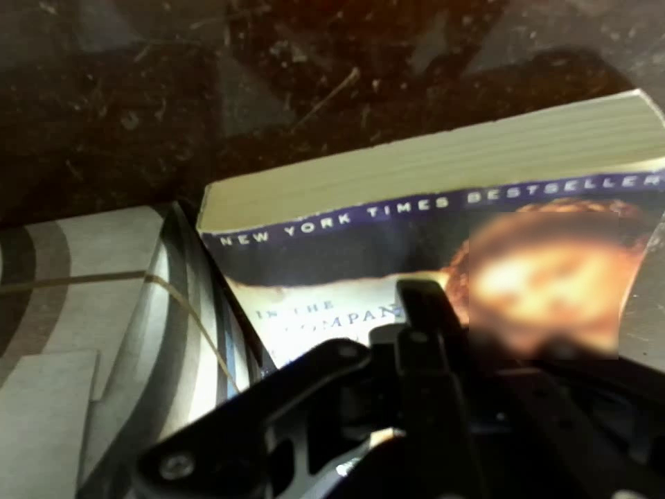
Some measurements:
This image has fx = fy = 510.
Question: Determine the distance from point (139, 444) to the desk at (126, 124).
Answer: 8.7 cm.

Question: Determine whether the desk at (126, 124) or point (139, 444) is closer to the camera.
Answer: Point (139, 444).

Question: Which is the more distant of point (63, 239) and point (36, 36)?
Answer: Point (63, 239).

